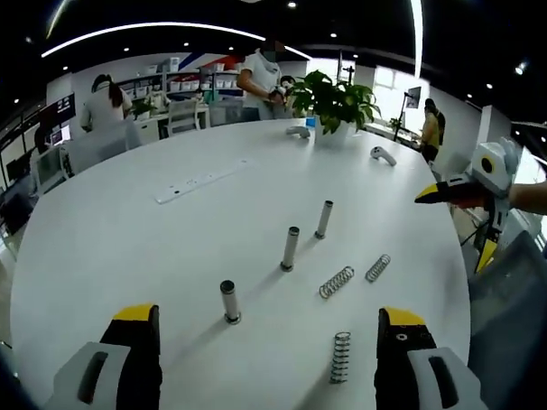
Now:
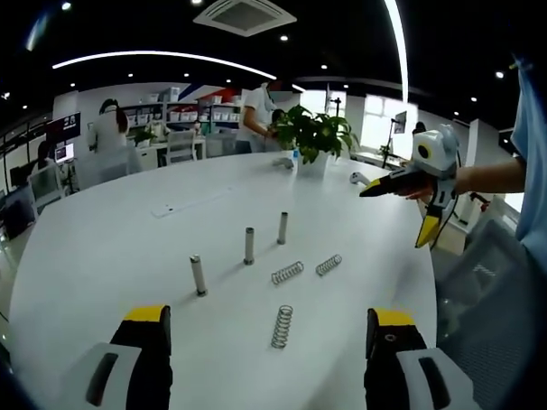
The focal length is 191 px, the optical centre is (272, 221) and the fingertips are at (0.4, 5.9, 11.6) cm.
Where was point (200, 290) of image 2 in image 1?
[232, 316]
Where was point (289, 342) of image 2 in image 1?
[348, 375]
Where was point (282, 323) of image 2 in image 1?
[338, 352]
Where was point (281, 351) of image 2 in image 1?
[339, 387]
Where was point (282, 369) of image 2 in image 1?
[341, 407]
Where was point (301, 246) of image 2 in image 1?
[343, 240]
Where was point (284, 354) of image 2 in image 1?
[344, 390]
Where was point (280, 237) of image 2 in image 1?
[319, 230]
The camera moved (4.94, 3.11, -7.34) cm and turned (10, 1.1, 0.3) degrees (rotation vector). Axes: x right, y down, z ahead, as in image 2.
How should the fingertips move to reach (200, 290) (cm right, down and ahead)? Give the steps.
In image 1: (232, 316)
Lens distortion: noticeable, but triangulation still works here
With the camera's turn undone = (232, 316) rotated by (-10, -1.1, -0.3) degrees = (224, 363)
Shift in y = 363 - 290 = 73 px
Pixels from centre = 363 - 221 = 142 px
Depth = (focal length * move down - pixels from centre * move ahead) / shift = (191 * 3.11 - 142 * (-7.34)) / 73 = (594.01 - (-1042.28)) / 73 = 1636.29 / 73 = 22.4 cm
Right of the camera: about -9.3 cm
Down from the camera: about 8.9 cm
Offset = (right, down, depth) - fingertips = (-9.3, 8.9, 22.4) - (0.4, 5.9, 11.6) = (-9.7, 3.0, 10.8) cm
If I closed now, would that point be between the fingertips? no
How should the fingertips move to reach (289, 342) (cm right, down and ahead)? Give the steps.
In image 1: (348, 375)
Lens distortion: too large to triangulate
Depth: about 17.1 cm
Right of the camera: about 1.8 cm
Down from the camera: about 12.7 cm
Offset = (right, down, depth) - fingertips = (1.8, 12.7, 17.1) - (0.4, 5.9, 11.6) = (1.4, 6.8, 5.5) cm
If I closed now, would that point be between the fingertips? no
